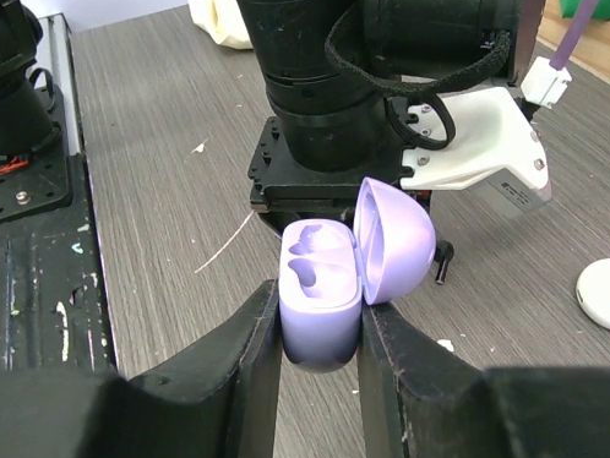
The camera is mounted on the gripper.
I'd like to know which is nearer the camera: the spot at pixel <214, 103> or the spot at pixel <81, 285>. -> the spot at pixel <81, 285>
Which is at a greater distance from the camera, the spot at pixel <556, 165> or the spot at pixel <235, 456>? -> the spot at pixel <556, 165>
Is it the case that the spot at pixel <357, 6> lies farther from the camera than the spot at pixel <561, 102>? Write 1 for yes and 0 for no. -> 0
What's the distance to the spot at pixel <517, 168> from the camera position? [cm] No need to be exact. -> around 22 cm
